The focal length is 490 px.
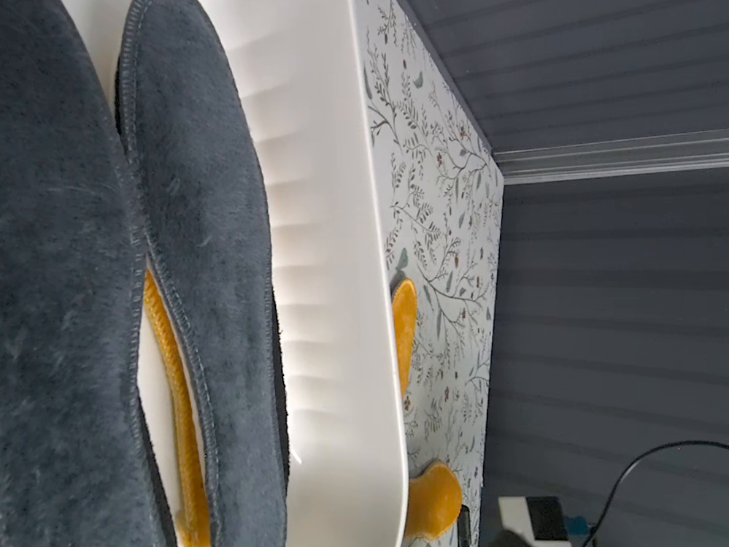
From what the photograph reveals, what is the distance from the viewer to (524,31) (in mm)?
578

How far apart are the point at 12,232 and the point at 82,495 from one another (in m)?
0.081

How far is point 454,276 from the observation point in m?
0.637

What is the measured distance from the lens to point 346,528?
0.967 ft

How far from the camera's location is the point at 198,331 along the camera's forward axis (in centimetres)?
19.3

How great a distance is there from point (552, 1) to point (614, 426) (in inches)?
20.56

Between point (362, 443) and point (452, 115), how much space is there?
0.411 meters

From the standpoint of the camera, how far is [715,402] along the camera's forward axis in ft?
2.431

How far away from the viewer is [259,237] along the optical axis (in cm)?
23.2

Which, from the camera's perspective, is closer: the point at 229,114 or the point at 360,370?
the point at 229,114

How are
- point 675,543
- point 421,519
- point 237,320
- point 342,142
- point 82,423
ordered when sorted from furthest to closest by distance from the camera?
point 675,543
point 421,519
point 342,142
point 237,320
point 82,423

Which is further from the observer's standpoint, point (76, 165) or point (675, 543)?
point (675, 543)

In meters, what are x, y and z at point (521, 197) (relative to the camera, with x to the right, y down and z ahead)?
(0.237, -0.114, 0.884)

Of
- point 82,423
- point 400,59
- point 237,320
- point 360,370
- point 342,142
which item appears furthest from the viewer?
point 400,59

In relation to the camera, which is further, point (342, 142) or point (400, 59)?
point (400, 59)

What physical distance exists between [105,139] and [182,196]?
0.130 ft

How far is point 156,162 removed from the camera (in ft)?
0.570

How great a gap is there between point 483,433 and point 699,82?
475 millimetres

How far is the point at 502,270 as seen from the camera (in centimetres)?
87.2

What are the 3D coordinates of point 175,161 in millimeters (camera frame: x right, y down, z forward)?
(-74, -42, 182)

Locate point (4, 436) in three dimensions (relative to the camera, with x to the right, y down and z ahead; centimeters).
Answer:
(-10.0, 4.3, 11.7)

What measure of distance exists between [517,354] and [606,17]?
1.468ft

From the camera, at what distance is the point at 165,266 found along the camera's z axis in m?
0.177
